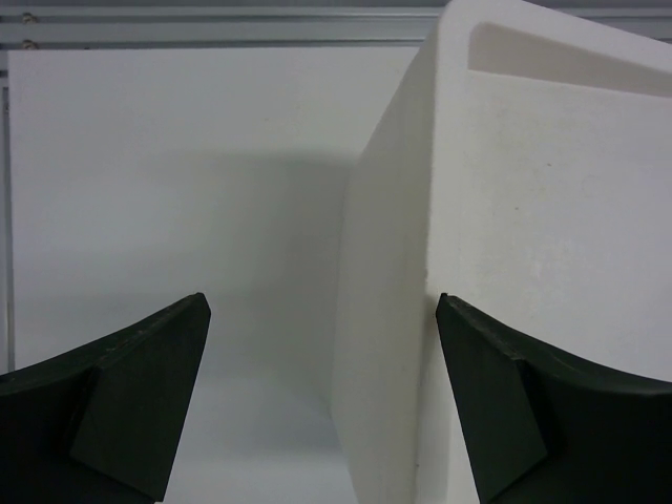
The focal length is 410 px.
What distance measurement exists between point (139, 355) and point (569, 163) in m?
0.204

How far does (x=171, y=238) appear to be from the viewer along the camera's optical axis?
411 mm

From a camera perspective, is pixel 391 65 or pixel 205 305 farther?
pixel 391 65

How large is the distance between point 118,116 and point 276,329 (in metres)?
0.270

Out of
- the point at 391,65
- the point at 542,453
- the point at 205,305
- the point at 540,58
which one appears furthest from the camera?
the point at 391,65

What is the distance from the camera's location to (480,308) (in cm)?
19.0

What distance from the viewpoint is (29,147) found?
0.404 m

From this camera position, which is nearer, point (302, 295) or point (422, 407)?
point (422, 407)

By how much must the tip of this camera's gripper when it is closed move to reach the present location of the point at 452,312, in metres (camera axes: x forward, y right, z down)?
(-0.018, 0.042, 0.001)

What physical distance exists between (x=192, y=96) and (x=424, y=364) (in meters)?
0.388

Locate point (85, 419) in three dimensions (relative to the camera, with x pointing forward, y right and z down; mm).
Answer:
(79, -49, 32)

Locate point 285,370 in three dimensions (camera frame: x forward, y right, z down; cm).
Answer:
(41.3, -5.5, 11.9)

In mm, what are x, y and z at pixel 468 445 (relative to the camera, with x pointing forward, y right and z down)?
(117, 37, 55)

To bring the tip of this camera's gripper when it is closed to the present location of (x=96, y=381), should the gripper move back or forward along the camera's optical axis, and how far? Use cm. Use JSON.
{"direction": "back", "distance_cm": 6.7}

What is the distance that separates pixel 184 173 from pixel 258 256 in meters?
0.114

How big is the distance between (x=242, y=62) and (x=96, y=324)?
12.03 inches

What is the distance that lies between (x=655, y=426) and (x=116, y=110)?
1.583 ft

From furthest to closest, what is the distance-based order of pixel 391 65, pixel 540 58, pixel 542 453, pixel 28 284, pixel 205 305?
pixel 391 65 → pixel 28 284 → pixel 540 58 → pixel 205 305 → pixel 542 453

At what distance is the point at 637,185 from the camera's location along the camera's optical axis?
20.5 cm

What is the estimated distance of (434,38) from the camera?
6.59 inches

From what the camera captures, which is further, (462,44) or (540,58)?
(540,58)

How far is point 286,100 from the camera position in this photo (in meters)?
0.436

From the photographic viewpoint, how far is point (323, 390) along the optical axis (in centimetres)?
41.6

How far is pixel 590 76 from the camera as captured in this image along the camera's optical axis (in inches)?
7.71

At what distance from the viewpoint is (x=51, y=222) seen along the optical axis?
40.1 cm

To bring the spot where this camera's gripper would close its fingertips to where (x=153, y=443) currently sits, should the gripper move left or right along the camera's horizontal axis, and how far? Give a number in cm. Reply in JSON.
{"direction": "left", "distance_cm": 4.2}

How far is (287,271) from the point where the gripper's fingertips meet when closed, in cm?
27.6
